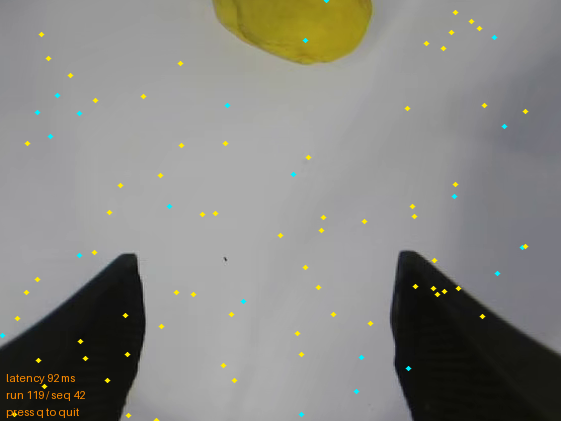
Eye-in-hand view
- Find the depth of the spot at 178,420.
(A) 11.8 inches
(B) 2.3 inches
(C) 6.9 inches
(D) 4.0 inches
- (A) 11.8 inches
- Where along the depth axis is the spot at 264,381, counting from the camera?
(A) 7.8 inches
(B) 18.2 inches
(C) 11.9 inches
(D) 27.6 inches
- (C) 11.9 inches
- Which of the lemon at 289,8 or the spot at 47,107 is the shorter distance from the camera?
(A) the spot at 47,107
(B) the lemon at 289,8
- (B) the lemon at 289,8
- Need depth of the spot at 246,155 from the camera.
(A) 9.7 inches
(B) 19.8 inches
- (A) 9.7 inches
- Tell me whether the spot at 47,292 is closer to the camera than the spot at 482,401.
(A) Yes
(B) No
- (B) No
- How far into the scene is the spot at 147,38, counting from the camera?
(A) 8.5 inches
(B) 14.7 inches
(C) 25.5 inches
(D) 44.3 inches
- (A) 8.5 inches
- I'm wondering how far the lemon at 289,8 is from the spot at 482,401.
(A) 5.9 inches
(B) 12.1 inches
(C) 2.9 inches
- (A) 5.9 inches
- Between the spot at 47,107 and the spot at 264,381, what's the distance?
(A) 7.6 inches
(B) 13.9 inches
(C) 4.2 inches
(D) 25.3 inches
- (A) 7.6 inches
